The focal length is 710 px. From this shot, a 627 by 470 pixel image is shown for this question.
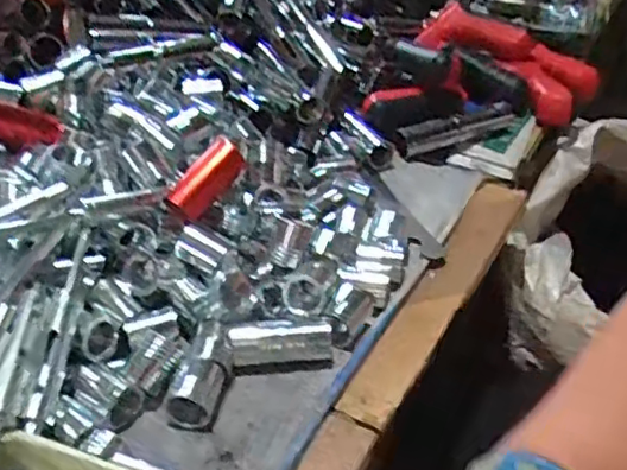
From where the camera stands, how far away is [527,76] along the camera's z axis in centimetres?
75.9

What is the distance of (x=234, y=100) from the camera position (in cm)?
66.4

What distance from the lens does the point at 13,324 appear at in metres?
0.422

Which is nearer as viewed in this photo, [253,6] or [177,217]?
[177,217]

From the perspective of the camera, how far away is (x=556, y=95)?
2.364 feet

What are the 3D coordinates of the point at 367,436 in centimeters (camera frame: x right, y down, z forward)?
(3.3, 12.2, 42.8)

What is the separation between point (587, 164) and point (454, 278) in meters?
0.285

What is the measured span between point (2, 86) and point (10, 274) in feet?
0.806

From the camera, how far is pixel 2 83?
614mm

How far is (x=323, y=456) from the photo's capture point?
42.0 centimetres

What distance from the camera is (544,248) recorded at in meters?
0.678

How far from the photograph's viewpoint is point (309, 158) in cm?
64.5

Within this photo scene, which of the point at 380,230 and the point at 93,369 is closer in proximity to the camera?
the point at 93,369

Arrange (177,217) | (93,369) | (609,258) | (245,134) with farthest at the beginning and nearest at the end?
(609,258)
(245,134)
(177,217)
(93,369)

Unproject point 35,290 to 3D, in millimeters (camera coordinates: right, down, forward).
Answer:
(-170, 34, 438)

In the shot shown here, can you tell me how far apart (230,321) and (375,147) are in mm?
268

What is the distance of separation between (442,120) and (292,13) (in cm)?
20.6

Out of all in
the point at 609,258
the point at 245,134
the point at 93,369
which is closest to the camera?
the point at 93,369

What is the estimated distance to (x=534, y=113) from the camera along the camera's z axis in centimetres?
74.3

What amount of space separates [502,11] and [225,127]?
511mm

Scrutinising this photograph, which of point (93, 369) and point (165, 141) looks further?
point (165, 141)

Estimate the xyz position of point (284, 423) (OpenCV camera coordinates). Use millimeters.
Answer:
(-18, 114, 432)

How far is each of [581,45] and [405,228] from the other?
0.495m
